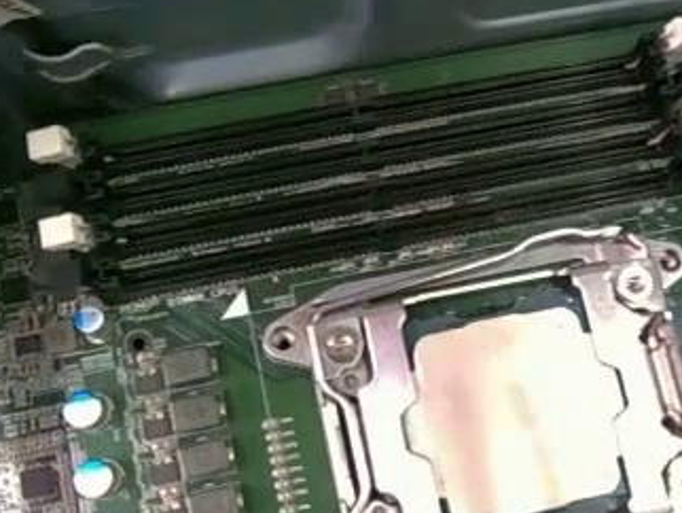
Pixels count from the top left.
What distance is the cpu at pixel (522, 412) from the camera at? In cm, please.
about 18.0 cm
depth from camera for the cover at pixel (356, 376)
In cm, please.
about 18.7 cm
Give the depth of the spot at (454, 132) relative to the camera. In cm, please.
about 20.5 cm
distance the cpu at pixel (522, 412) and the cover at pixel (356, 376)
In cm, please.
about 3.7 cm
